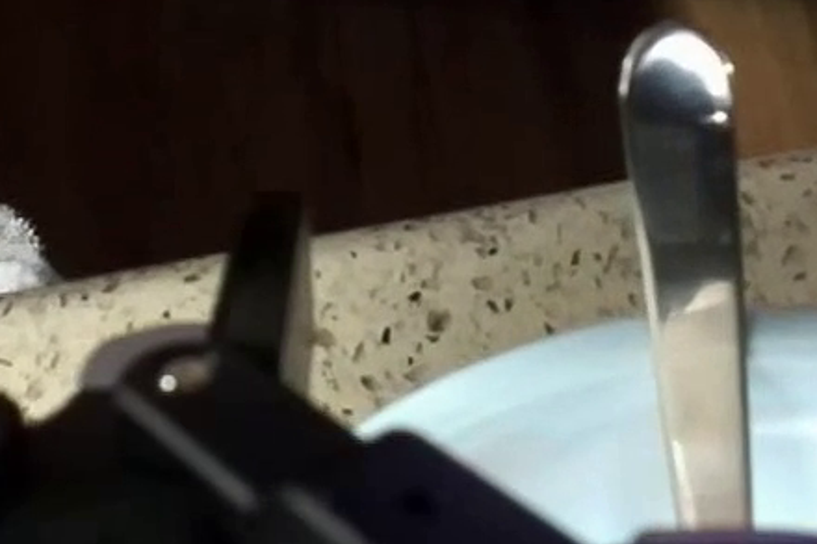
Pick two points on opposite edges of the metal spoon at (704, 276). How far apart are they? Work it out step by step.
Physical size ≈ 1.2 cm
Edge pixels: (644, 280), (744, 274)
Size in pixels = √((744 - 644)² + (280 - 274)²) = 100 px
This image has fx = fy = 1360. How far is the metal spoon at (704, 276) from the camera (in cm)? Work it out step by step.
Depth = focal length · physical size / size in pixels = 1360 · 1.2 / 100 = 16.3 cm
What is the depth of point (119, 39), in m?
1.189
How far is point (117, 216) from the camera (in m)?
1.133
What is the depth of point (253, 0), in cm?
120.1
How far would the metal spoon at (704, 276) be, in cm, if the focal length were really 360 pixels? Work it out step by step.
Depth = focal length · physical size / size in pixels = 360 · 1.2 / 100 = 4.3 cm
